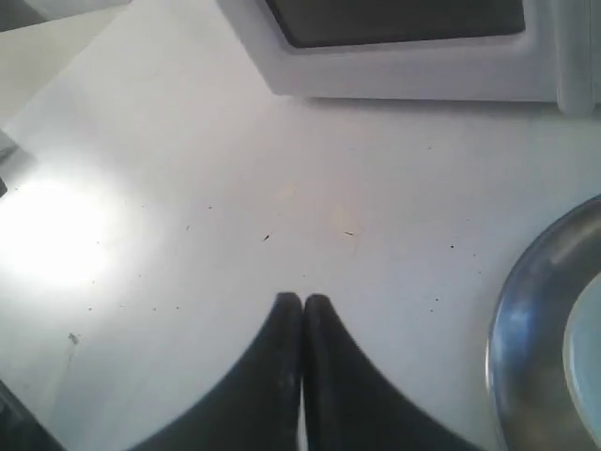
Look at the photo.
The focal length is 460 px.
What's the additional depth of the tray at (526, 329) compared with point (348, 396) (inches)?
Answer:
Around 7.8 in, I think.
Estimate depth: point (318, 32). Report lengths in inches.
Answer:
16.8 in, roughly.
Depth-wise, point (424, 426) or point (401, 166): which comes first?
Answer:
Point (424, 426) is in front.
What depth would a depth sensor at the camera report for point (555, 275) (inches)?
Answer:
11.0 in.
